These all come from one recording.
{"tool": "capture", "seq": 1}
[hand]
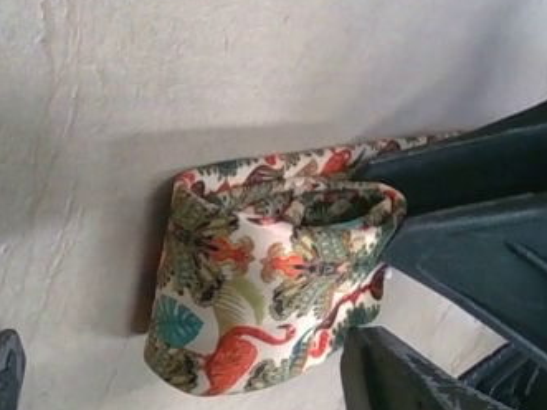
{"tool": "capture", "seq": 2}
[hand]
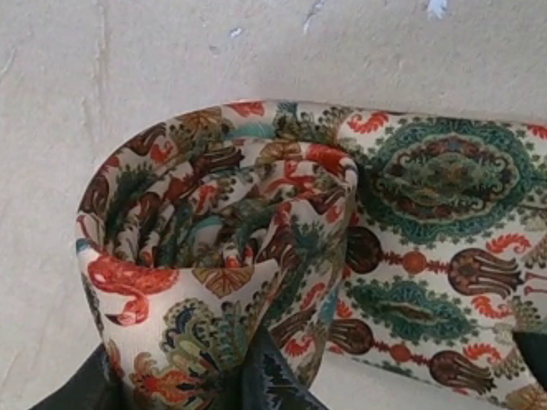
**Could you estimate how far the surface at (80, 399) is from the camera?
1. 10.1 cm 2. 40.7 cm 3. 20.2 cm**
1

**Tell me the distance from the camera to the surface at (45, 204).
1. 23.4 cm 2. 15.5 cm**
1

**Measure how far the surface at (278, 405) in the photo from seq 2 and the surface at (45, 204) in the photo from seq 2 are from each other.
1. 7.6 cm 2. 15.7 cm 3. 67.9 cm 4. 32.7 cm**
2

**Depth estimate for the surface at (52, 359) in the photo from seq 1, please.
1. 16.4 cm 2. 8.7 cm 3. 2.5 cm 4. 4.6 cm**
1

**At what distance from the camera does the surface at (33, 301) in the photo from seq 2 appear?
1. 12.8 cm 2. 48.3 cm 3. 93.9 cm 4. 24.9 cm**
4

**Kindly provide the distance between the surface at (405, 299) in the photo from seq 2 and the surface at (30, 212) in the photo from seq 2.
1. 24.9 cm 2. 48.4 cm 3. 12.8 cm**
3

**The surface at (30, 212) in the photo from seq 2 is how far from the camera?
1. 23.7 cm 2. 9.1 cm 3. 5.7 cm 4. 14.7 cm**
1

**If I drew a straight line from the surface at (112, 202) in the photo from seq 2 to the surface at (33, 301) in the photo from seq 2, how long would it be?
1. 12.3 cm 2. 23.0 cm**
1

